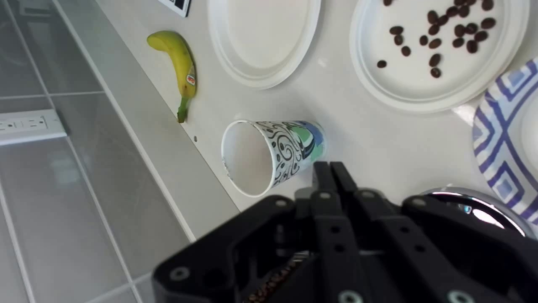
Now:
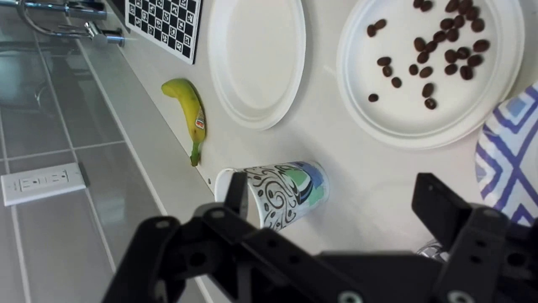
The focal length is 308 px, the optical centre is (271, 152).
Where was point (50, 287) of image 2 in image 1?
[38, 232]
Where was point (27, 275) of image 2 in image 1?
[12, 220]
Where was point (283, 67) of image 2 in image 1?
[291, 27]
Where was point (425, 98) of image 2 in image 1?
[431, 67]
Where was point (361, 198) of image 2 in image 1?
[358, 157]
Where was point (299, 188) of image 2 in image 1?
[304, 144]
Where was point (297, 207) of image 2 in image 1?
[301, 161]
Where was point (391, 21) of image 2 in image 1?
out of view
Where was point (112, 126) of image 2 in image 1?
[90, 75]
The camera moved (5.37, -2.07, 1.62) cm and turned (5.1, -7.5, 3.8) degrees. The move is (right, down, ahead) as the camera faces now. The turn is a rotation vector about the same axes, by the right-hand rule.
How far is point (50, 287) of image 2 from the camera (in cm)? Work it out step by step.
Match in image 1: (38, 232)
Lens distortion: small
With the camera's turn undone = (38, 232) rotated by (-5.1, 7.5, -3.8) degrees = (97, 267)
Parallax in x = 97 - 50 = 47 px
Pixels from centre = 97 - 271 = -174 px
Depth = (focal length · move right - pixels from centre · move ahead) / parallax = (308 · 5.37 - (-174) · 1.62) / 47 = (1653.96 - (-281.88)) / 47 = 1935.84 / 47 = 41.2 cm
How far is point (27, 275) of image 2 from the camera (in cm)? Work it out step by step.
Match in image 1: (12, 220)
Lens distortion: small
With the camera's turn undone = (12, 220) rotated by (-5.1, 7.5, -3.8) degrees = (74, 256)
Parallax in x = 74 - 27 = 47 px
Pixels from centre = 74 - 271 = -197 px
Depth = (focal length · move right - pixels from centre · move ahead) / parallax = (308 · 5.37 - (-197) · 1.62) / 47 = (1653.96 - (-319.14)) / 47 = 1973.1 / 47 = 42.0 cm
